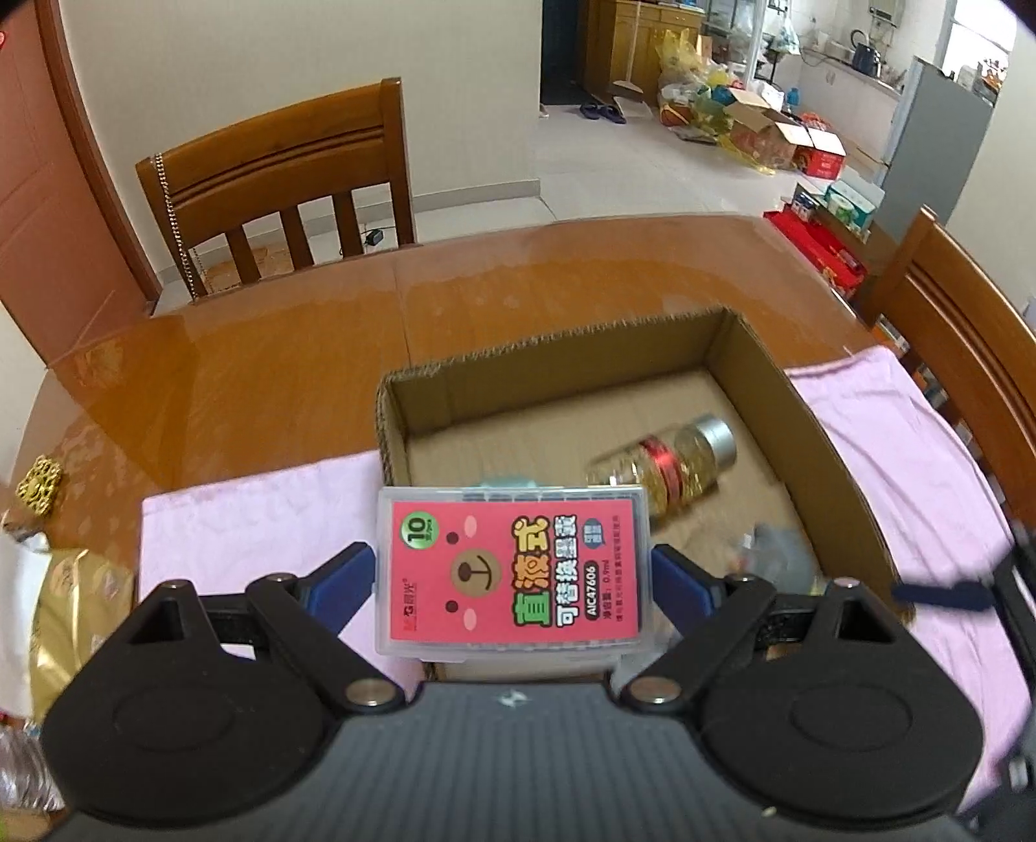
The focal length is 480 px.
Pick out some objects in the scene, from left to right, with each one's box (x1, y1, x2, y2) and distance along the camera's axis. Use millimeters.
1. wooden chair: [136, 78, 416, 298]; 498 mm
2. pink cloth: [139, 451, 423, 695]; 289 mm
3. cardboard box: [377, 308, 895, 604]; 338 mm
4. clear plastic bottle: [587, 415, 737, 518]; 261 mm
5. cardboard box: [726, 98, 811, 168]; 2221 mm
6. red cardboard box: [763, 205, 866, 300]; 1321 mm
7. cardboard box: [795, 128, 846, 179]; 2338 mm
8. cardboard box: [825, 166, 884, 234]; 1322 mm

